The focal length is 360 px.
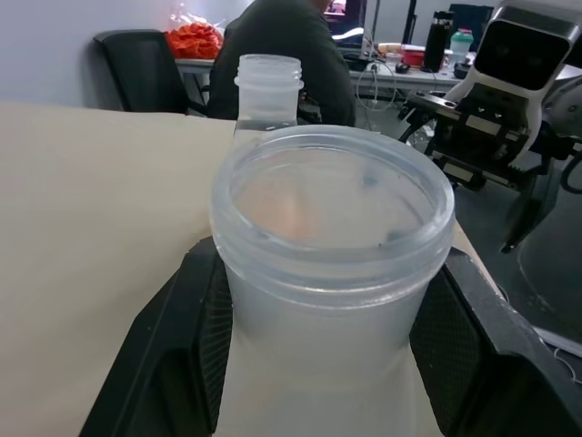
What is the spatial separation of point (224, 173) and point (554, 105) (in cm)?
26.4

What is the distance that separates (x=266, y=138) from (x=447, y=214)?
0.046 meters

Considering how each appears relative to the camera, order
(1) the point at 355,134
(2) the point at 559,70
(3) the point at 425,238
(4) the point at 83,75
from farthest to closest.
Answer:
(4) the point at 83,75 > (2) the point at 559,70 > (1) the point at 355,134 > (3) the point at 425,238

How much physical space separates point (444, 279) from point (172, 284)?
0.052 m

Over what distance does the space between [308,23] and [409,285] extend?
37.04 inches

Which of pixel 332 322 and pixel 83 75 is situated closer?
pixel 332 322

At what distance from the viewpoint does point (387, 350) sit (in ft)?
0.259

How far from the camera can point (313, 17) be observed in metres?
0.870

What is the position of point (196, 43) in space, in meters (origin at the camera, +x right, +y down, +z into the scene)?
(-0.312, -0.597, 1.198)

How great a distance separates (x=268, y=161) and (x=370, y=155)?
2.5 centimetres

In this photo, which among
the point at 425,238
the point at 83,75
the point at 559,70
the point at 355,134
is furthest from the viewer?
the point at 83,75

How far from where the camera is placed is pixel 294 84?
8.67 inches

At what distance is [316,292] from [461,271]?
0.100 feet

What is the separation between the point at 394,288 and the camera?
0.064 metres

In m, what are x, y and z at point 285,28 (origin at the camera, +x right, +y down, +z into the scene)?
(-0.012, -0.466, 0.864)

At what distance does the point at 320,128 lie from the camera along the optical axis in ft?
0.302

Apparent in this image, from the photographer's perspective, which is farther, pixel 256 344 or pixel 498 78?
pixel 498 78

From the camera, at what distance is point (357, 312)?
65mm

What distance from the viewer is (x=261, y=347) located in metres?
0.081

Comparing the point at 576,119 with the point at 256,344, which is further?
the point at 576,119

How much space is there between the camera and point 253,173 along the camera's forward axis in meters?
0.086

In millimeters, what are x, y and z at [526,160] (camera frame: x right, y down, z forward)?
(155, -39, 232)

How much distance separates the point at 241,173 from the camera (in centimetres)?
8.3
